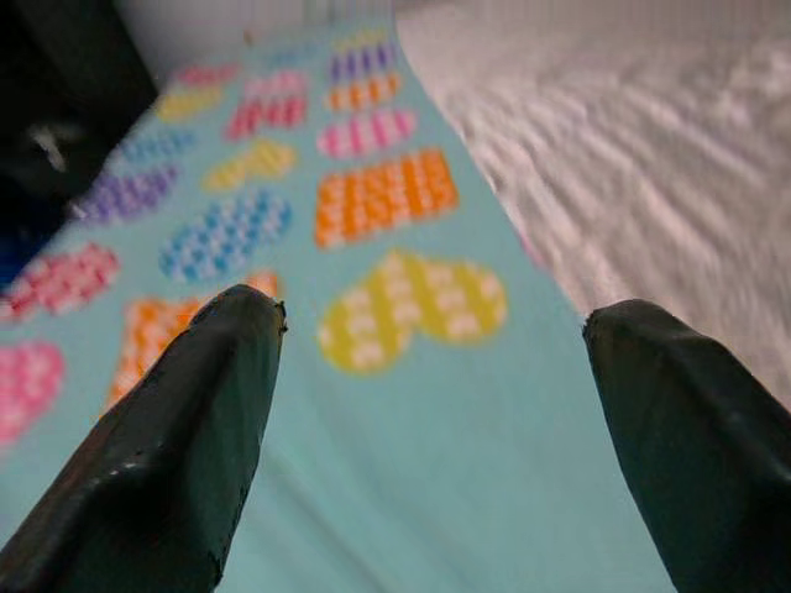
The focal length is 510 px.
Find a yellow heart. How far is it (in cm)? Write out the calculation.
Pixel: (414, 309)
Opposite edges: (317, 331), (499, 277)
Size in pixels = √((499 - 317)² + (331 - 277)²) = 190 px
True size ≈ 13.2 cm
Distance = focal length × true size / size in pixels = 510 × 13.2 / 190 = 35.4 cm
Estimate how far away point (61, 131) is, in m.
0.981
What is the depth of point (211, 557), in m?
0.070
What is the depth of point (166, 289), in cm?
45.1
